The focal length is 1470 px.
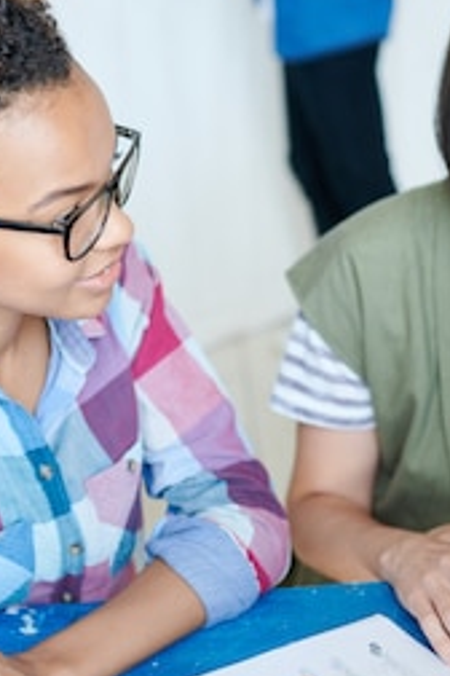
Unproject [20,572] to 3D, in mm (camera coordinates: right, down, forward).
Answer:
(-181, 208, 1320)

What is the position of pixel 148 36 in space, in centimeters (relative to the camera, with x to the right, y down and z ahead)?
(-18, -72, 350)

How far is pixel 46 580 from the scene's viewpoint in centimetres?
134

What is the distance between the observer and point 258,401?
3.43 metres

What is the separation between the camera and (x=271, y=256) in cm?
395

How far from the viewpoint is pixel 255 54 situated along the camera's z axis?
12.2ft

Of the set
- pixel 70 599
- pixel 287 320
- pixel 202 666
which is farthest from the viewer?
pixel 287 320

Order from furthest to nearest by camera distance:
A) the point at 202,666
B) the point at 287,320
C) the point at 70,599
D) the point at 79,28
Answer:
the point at 287,320
the point at 79,28
the point at 70,599
the point at 202,666

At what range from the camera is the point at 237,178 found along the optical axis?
12.4ft

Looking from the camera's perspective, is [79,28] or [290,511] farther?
[79,28]

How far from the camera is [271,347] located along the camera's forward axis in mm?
3801

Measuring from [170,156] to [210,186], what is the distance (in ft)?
0.52

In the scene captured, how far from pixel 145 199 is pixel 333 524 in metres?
2.27

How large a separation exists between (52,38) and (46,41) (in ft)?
0.04

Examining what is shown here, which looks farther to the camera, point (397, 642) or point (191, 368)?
point (191, 368)

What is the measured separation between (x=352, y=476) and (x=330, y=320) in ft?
0.55

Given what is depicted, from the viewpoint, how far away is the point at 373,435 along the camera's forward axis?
1.58 m

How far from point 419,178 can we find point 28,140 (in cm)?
331

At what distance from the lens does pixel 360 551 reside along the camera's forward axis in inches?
53.4

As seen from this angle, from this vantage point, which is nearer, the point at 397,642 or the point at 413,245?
the point at 397,642

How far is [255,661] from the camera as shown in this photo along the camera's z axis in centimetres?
115

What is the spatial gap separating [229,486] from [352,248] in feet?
1.03

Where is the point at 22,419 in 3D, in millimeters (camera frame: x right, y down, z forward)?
(-173, 70, 1274)
